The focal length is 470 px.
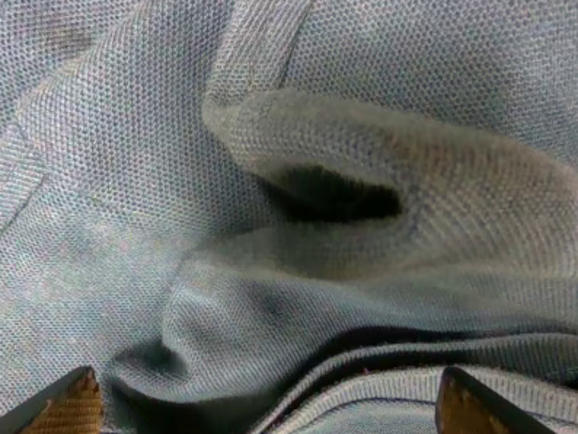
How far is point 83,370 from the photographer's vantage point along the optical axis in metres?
0.088

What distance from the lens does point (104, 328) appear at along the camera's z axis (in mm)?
130

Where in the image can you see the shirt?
(390, 179)

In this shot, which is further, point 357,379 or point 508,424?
point 357,379

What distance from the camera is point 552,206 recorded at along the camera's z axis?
10.2 cm

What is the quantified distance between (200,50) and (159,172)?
0.093 ft

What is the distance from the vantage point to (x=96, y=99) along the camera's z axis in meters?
0.098

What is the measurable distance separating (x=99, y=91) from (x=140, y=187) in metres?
0.022

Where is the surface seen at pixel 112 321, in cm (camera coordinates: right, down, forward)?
(-4.9, 2.9, 12.9)

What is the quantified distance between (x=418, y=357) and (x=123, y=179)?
9.3 centimetres

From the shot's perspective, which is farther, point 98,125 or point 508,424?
point 98,125

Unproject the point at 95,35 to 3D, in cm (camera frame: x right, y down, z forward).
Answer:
(-4.2, -3.9, 10.2)

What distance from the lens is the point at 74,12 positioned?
0.330 ft

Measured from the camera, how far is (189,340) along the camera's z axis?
12.9 centimetres

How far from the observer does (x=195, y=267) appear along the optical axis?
0.121m

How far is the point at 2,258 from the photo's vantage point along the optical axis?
0.113 metres

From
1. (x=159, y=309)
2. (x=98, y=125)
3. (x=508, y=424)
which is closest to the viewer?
(x=508, y=424)
